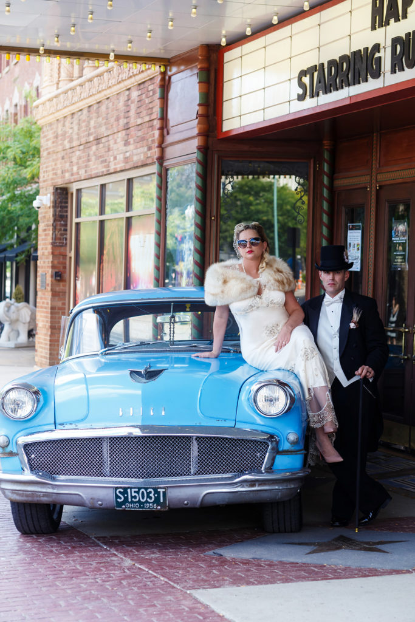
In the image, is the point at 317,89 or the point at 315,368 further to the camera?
the point at 317,89

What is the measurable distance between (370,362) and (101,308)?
6.61 ft

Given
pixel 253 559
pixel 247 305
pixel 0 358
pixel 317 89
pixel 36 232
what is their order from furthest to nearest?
pixel 36 232 → pixel 0 358 → pixel 317 89 → pixel 247 305 → pixel 253 559

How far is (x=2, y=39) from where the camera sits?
388 inches

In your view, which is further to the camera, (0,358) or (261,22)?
(0,358)

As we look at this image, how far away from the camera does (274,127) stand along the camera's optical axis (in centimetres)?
913

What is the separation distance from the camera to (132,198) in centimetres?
1280

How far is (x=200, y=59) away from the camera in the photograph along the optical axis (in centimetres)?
1015

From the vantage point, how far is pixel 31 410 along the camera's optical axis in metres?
5.06

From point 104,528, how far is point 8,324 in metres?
16.6

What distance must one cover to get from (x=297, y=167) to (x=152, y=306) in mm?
4326

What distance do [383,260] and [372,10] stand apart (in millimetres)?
2536

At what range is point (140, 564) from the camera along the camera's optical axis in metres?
4.68

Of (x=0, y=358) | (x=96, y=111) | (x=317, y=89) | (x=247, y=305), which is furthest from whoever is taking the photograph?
(x=0, y=358)

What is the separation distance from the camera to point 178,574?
4.49 meters

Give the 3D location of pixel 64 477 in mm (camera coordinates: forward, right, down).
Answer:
(4906, -803, 931)

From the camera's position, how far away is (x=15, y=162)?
24875 millimetres

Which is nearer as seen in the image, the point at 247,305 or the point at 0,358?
the point at 247,305

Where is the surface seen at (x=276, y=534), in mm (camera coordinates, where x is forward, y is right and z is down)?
(5262, 416, 1345)

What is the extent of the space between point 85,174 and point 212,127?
184 inches

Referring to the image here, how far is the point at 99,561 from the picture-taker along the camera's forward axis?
4.75m

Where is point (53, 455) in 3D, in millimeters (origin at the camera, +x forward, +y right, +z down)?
(4953, -873, 816)

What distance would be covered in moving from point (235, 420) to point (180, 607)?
1201mm
